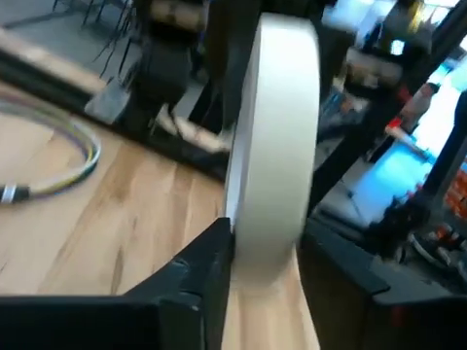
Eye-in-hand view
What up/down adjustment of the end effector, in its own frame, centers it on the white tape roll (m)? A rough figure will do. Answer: 0.03 up
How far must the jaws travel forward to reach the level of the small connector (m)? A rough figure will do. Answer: 0.22
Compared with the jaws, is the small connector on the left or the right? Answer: left
